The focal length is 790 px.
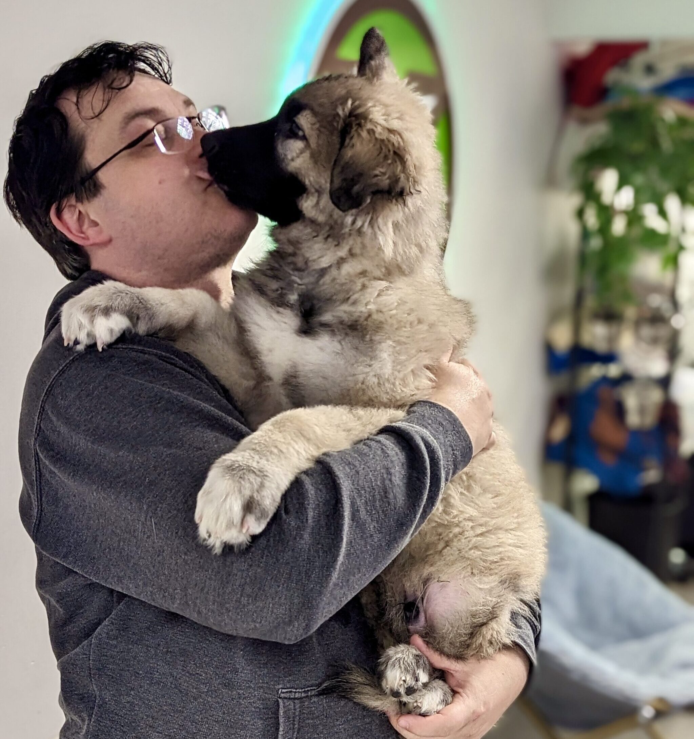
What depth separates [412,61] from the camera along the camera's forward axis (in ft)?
9.68

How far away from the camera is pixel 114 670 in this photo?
120 cm

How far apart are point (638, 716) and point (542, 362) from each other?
250cm

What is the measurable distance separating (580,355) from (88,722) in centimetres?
458

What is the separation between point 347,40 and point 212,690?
2.16 metres

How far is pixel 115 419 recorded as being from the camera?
1.10 meters

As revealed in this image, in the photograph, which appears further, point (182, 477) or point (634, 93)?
point (634, 93)

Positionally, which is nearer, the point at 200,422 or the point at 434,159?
the point at 200,422

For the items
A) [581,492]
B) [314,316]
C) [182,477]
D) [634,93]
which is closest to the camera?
[182,477]

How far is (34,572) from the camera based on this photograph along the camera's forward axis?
171cm

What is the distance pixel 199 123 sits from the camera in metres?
1.58

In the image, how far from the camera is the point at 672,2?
4.14 m

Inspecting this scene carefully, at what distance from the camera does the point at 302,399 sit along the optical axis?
1.42 m

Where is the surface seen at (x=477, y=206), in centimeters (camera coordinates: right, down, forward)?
(63, -79, 383)

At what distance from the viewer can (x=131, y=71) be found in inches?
57.8

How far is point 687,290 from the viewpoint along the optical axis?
5.79 metres

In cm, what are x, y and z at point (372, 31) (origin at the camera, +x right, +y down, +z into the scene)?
(5, -71, 166)

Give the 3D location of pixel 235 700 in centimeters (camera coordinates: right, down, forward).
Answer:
(-16, 49, 116)

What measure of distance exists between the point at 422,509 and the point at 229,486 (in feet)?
0.91

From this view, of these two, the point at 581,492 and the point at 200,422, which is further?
the point at 581,492

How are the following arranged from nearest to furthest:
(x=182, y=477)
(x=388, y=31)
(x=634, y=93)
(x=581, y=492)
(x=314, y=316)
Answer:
(x=182, y=477) → (x=314, y=316) → (x=388, y=31) → (x=634, y=93) → (x=581, y=492)

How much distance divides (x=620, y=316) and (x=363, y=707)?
433 cm

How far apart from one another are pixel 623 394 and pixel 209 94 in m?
3.76
